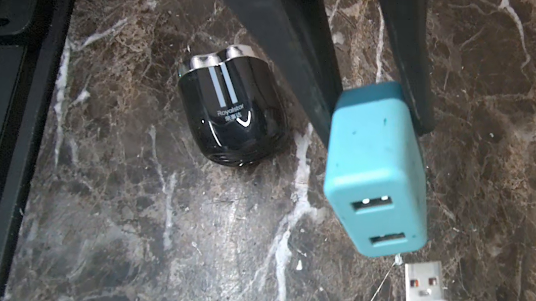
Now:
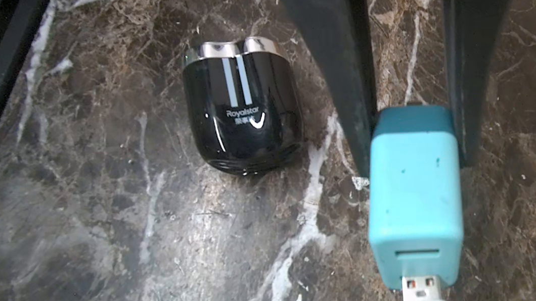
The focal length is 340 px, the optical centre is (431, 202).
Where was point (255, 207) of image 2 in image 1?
[253, 192]
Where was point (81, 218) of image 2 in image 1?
[113, 219]
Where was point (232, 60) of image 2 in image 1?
[217, 67]
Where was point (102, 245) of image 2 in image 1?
[133, 238]
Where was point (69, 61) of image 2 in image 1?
[86, 92]
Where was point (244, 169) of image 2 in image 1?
[240, 160]
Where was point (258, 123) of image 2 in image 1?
[245, 119]
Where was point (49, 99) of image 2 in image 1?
[75, 126]
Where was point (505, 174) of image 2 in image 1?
[475, 135]
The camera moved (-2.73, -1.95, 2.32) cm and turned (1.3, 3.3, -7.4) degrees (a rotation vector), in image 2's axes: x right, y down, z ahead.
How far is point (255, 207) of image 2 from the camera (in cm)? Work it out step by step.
In image 1: (253, 192)
Lens distortion: small
Corrected for the turn = (253, 192) rotated by (-1.3, -3.3, 7.4) degrees = (230, 175)
Disparity in y = 175 - 207 = -32 px
Pixels from centre = 175 - 202 = -27 px
Depth = (focal length * move down - pixels from centre * move ahead) / disparity = (340 * (-1.95) - (-27) * 2.32) / (-32) = (-663 - (-62.64)) / (-32) = -600.36 / (-32) = 18.8 cm
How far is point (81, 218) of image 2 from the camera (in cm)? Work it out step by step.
In image 1: (113, 219)
Lens distortion: small
Corrected for the turn = (113, 219) rotated by (-1.3, -3.3, 7.4) degrees = (74, 183)
Disparity in y = 183 - 218 = -35 px
Pixels from centre = 183 - 202 = -19 px
Depth = (focal length * move down - pixels from centre * move ahead) / disparity = (340 * (-1.95) - (-19) * 2.32) / (-35) = (-663 - (-44.08)) / (-35) = -618.92 / (-35) = 17.7 cm
